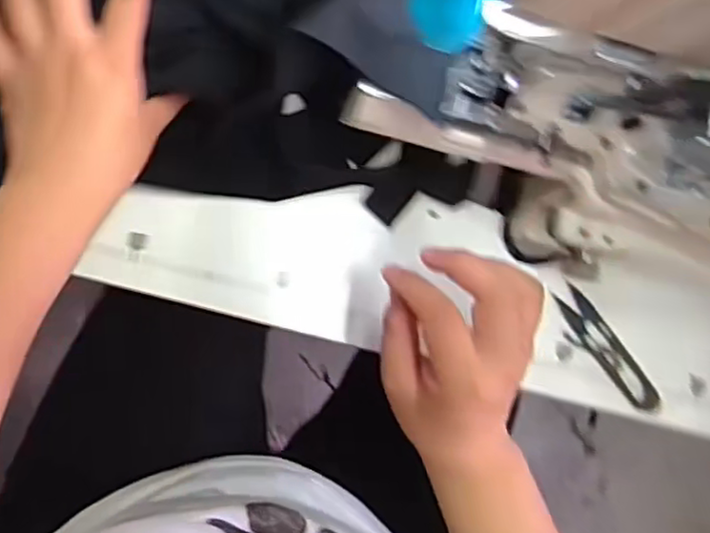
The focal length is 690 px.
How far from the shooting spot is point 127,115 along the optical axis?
0.370 m

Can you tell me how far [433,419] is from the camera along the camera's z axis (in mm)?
393

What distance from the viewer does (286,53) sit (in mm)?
418

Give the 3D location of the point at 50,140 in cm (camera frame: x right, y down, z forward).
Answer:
(-16.6, -6.8, 35.3)

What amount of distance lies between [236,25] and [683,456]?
1.182m

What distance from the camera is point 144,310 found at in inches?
21.22

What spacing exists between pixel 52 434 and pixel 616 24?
0.516 meters

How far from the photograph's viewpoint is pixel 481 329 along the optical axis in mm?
372

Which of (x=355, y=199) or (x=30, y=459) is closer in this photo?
(x=355, y=199)

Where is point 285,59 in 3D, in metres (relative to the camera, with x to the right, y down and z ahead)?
(-0.044, -0.128, 0.419)

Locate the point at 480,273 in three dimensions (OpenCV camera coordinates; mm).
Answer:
(62, 3, 367)

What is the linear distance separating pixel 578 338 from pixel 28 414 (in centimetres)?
42.5

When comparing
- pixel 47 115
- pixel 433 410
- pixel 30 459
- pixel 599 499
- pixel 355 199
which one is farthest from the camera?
pixel 599 499

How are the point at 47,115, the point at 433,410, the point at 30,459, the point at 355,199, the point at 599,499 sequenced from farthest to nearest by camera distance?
1. the point at 599,499
2. the point at 30,459
3. the point at 355,199
4. the point at 433,410
5. the point at 47,115

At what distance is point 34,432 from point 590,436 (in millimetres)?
1097

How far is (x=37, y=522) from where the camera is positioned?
55.0 cm

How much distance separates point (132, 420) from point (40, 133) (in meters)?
0.287

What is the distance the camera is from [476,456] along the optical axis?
1.291 feet

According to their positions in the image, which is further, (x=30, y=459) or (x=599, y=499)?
(x=599, y=499)

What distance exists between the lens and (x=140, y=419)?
56.0 cm

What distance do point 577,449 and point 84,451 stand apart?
108.5 cm

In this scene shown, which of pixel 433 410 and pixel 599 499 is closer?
pixel 433 410

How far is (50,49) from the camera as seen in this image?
0.359 metres
